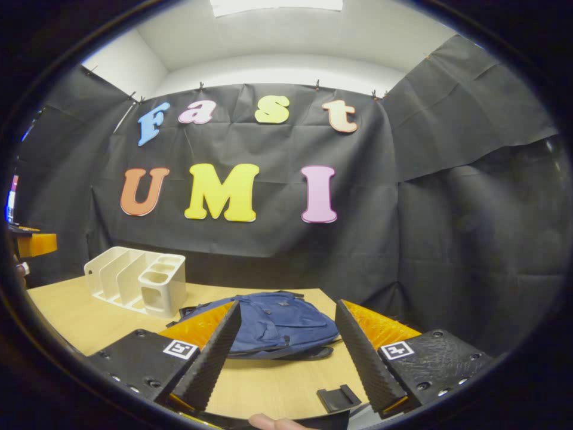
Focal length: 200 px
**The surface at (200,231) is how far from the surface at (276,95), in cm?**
99.1 centimeters.

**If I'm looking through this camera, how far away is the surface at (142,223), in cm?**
80.5 centimeters.

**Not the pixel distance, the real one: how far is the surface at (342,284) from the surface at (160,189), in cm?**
106.2 centimeters.

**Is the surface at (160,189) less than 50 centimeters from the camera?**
No.

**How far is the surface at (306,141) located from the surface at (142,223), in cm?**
96.8 centimeters.

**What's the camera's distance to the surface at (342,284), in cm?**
86.3 centimeters.

